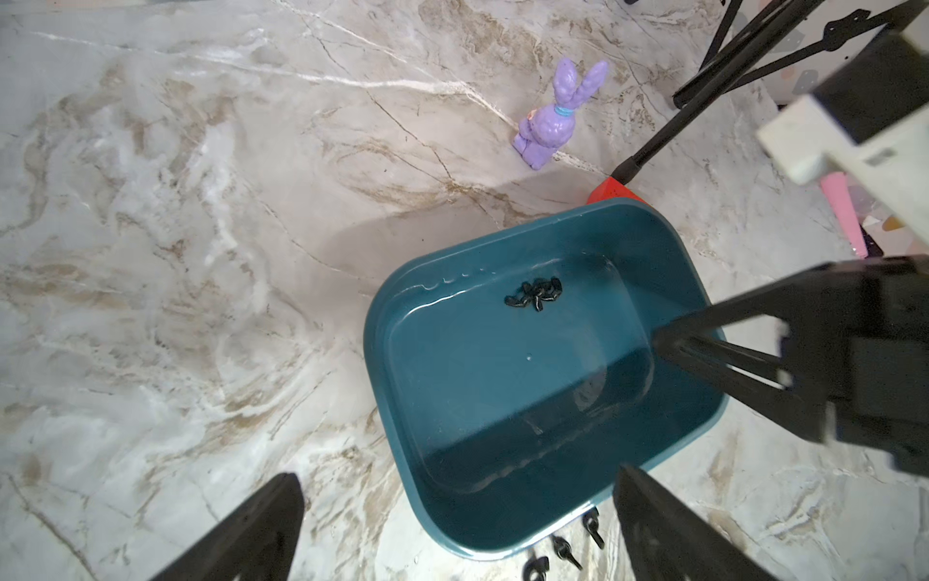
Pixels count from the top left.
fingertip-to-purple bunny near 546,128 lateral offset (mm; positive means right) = +70
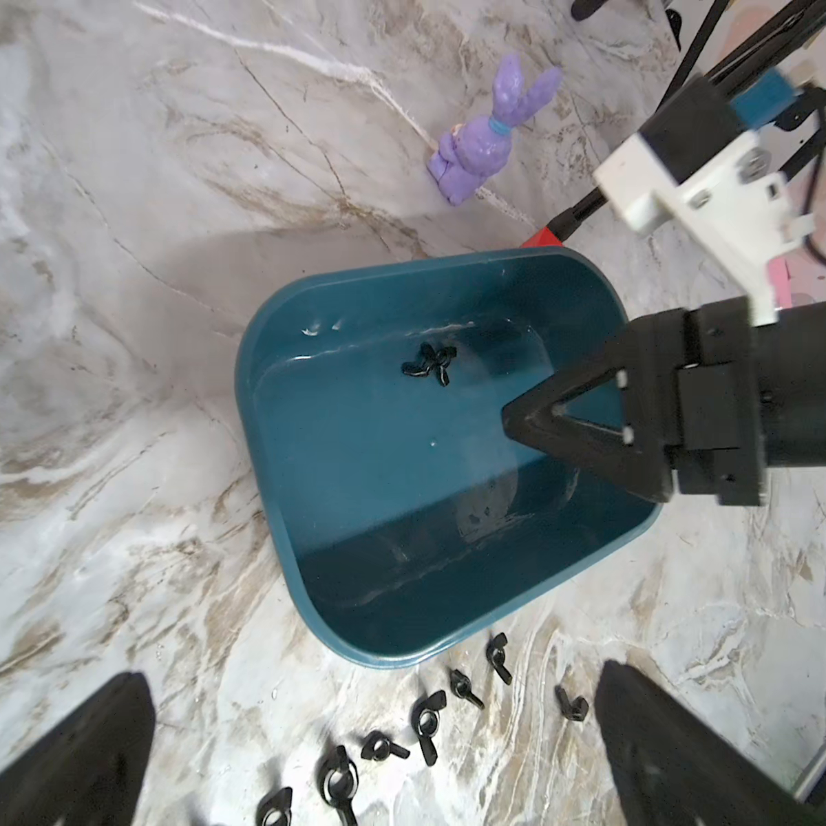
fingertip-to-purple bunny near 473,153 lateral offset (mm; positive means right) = +61
